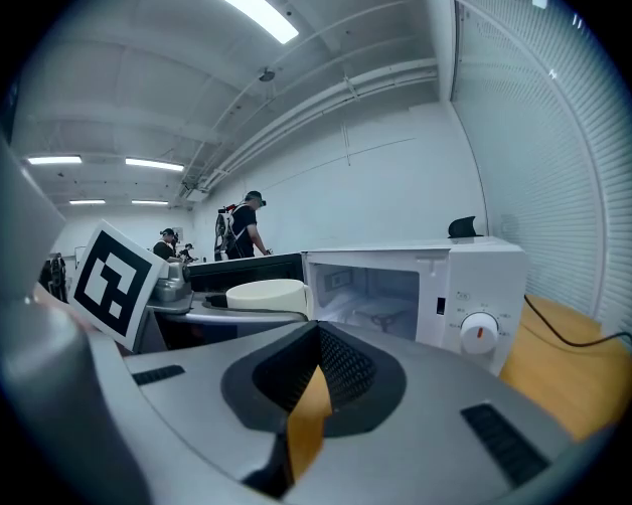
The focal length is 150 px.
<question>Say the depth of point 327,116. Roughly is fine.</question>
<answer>200 cm</answer>
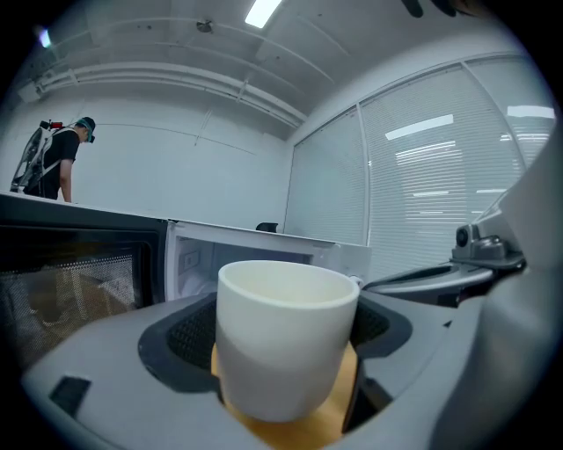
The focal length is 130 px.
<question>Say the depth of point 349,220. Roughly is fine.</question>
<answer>104 cm</answer>
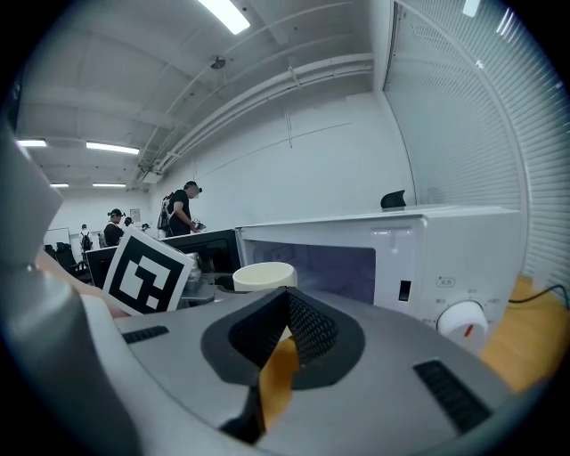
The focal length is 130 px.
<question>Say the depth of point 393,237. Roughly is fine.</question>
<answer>11 cm</answer>
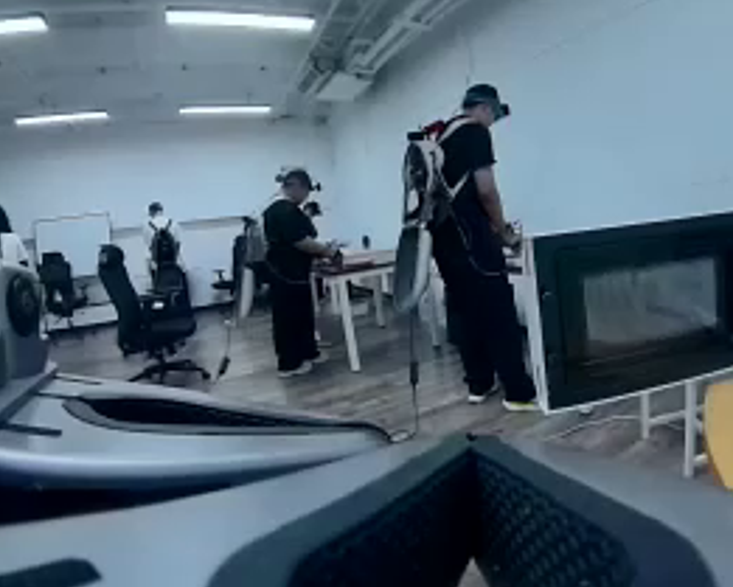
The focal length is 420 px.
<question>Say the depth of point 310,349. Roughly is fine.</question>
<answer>331 cm</answer>
